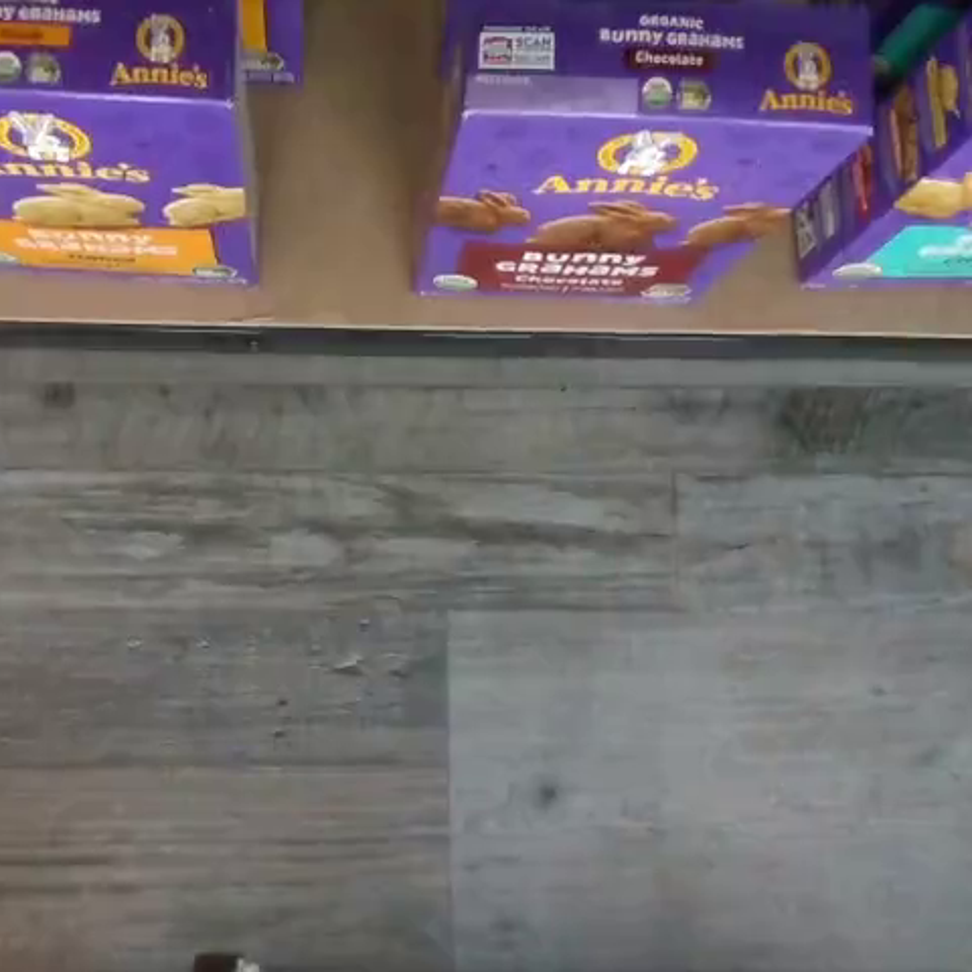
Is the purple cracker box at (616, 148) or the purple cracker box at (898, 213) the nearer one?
The purple cracker box at (616, 148)
